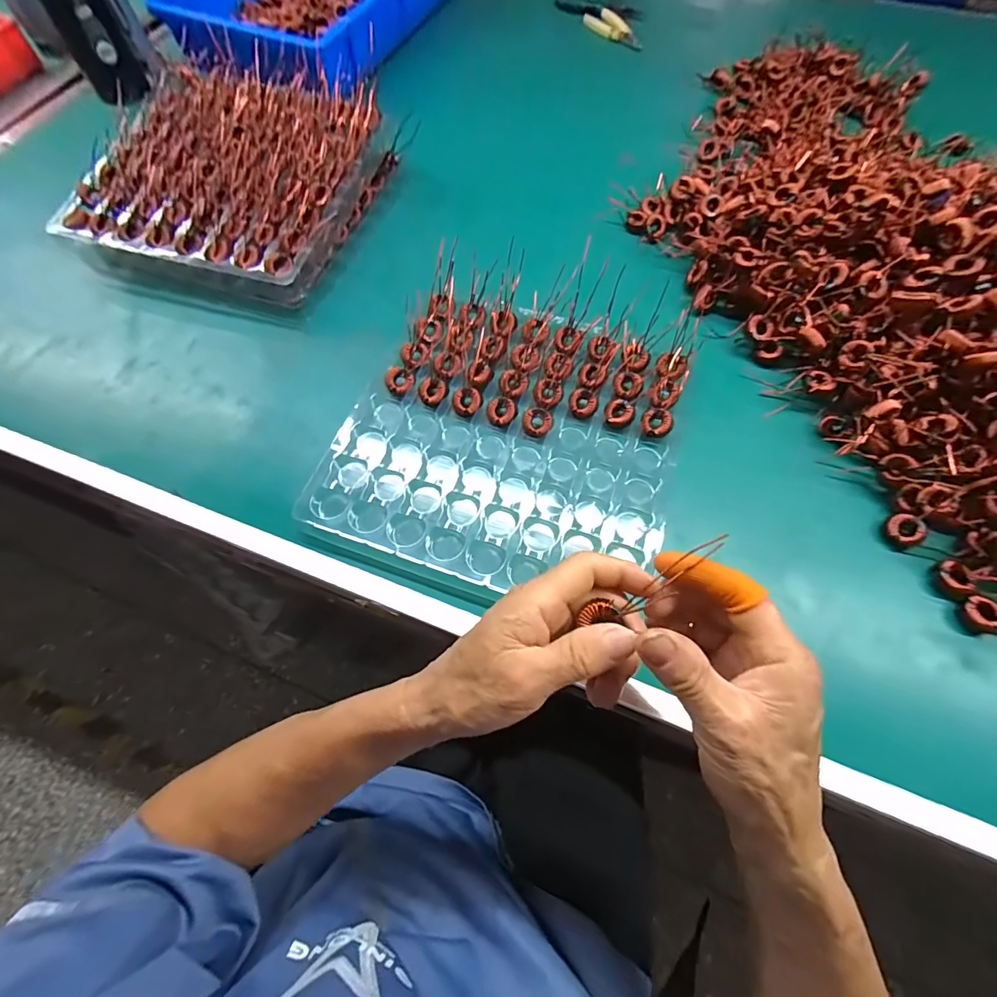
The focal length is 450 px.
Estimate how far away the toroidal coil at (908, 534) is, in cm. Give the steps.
Edge pixels: (881, 531), (928, 531)
Physical span ≈ 3.9 cm
Span in the image = 928 − 881 = 47 px
Depth = focal length × physical span ÷ span in the image = 450 × 3.9 ÷ 47 = 37.3 cm
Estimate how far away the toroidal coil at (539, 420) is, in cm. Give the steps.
Edge pixels: (521, 422), (554, 422)
Physical span ≈ 2.9 cm
Span in the image = 554 − 521 = 33 px
Depth = focal length × physical span ÷ span in the image = 450 × 2.9 ÷ 33 = 39.5 cm
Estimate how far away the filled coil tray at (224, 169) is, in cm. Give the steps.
Edge pixels: (49, 230), (396, 152)
Physical span ≈ 40.7 cm
Span in the image = √((396 − 49)² + (230 − 152)²) = 356 px
Depth = focal length × physical span ÷ span in the image = 450 × 40.7 ÷ 356 = 51.4 cm
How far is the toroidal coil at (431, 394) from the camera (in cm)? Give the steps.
Edge pixels: (432, 375), (433, 408)
Physical span ≈ 3.0 cm
Span in the image = √((433 − 432)² + (408 − 375)²) = 33 px
Depth = focal length × physical span ÷ span in the image = 450 × 3.0 ÷ 33 = 40.9 cm
